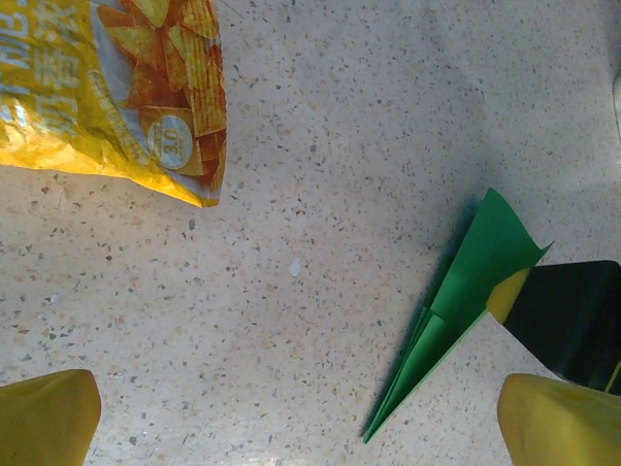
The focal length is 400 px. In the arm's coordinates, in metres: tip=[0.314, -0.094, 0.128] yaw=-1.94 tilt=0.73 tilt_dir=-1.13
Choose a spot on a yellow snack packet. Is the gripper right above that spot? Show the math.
Yellow snack packet: at (116, 93)
Spot straight below the gripper: (169, 324)
Gap right in the picture ≈ -0.031 m
Gap up in the picture ≈ 0.090 m
Picture right, in the arm's axes = (cos(yaw), sin(yaw)) = (cos(-1.94), sin(-1.94)) = (-0.361, -0.933)
Picture up, in the arm's axes = (-sin(yaw), cos(yaw)) = (0.933, -0.361)
Move = gap right × picture right + gap up × picture up = -0.031 × (-0.361, -0.933) + 0.090 × (0.933, -0.361) = (0.095, -0.004) m
Target = tip + move = (0.314, -0.094) + (0.095, -0.004) = (0.409, -0.098) m
Distance to move = √(0.095² + (-0.004)²) = 0.095 m
Lined up (within 0.02 m)? 0.095 ≥ 0.02, so no
